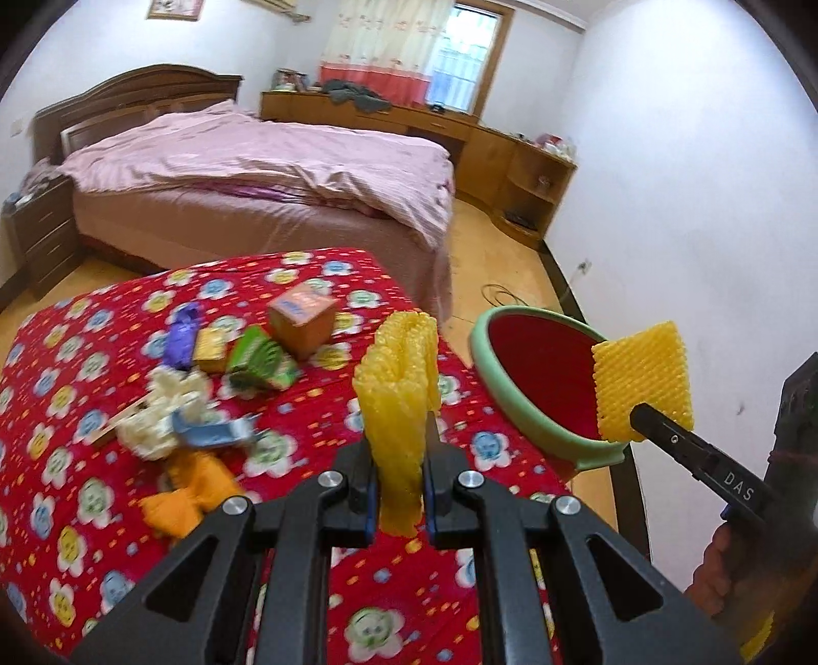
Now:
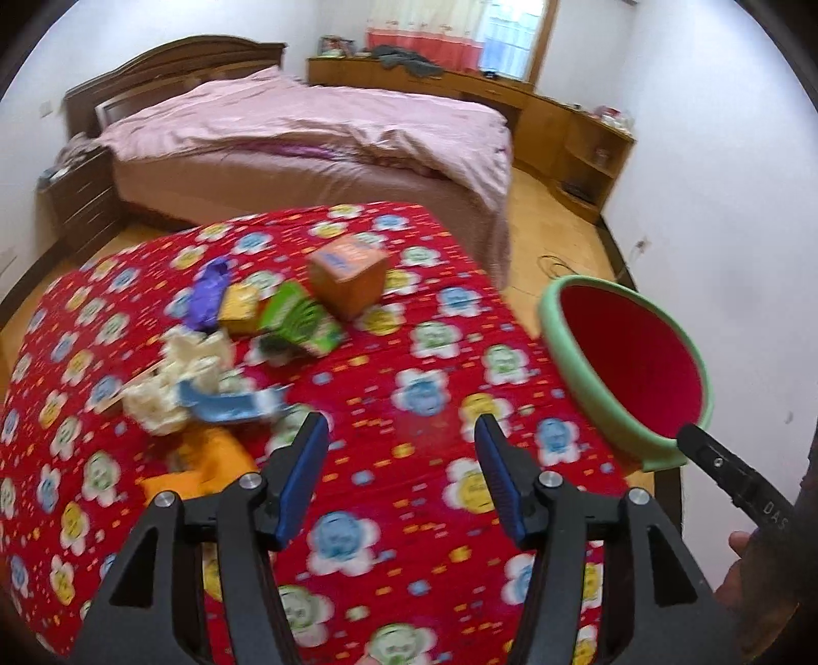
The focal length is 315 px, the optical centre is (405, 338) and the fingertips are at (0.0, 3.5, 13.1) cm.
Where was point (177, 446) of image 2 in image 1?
[166, 469]
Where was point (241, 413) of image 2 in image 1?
[222, 438]
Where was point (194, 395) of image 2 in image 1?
[182, 424]
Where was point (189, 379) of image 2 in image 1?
[177, 411]
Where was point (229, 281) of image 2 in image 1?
[199, 325]
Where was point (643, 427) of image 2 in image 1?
[572, 434]
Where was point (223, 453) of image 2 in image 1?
[210, 472]
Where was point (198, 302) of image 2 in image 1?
[175, 343]
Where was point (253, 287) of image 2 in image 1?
[221, 331]
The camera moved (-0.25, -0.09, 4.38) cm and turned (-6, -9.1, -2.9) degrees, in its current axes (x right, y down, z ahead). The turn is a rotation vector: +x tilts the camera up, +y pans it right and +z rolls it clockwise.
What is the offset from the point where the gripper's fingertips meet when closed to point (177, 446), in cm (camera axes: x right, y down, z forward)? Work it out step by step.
Match in image 1: (166, 469)
Lens distortion: too large to triangulate
Depth by eye ≈ 14.2 cm
Right of the camera ≈ -13.5 cm
Down from the camera ≈ 6.4 cm
From the fingertips = (right, down, depth) − fingertips = (-13.5, 6.4, 14.2) − (0.0, 3.5, 13.1) = (-13.5, 2.9, 1.1) cm
Between the fingers? no
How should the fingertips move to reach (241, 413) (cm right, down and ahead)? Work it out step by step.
Match in image 1: (222, 438)
Lens distortion: too large to triangulate
Depth by eye ≈ 16.0 cm
Right of the camera ≈ -9.4 cm
Down from the camera ≈ 4.3 cm
From the fingertips = (right, down, depth) − fingertips = (-9.4, 4.3, 16.0) − (0.0, 3.5, 13.1) = (-9.4, 0.8, 2.9) cm
Between the fingers? no
